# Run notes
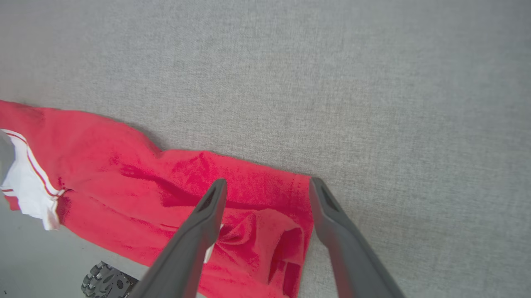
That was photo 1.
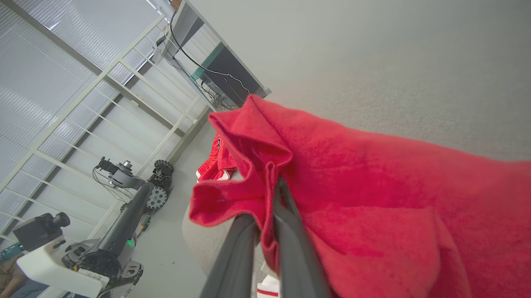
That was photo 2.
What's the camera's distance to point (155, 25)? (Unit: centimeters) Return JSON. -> {"answer_cm": 215.9}
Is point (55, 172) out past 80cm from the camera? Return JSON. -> {"answer": true}
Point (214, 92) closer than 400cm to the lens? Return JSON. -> {"answer": true}
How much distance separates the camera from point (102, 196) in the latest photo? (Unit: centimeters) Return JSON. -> {"answer_cm": 210.3}
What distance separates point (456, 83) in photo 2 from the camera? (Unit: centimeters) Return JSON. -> {"answer_cm": 19.9}
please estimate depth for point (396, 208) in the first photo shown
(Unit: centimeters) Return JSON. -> {"answer_cm": 12.2}
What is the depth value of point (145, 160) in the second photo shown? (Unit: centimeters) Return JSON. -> {"answer_cm": 232.1}
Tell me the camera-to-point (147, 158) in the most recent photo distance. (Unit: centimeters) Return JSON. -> {"answer_cm": 233.3}
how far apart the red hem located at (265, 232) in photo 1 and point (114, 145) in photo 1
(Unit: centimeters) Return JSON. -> {"answer_cm": 15.6}
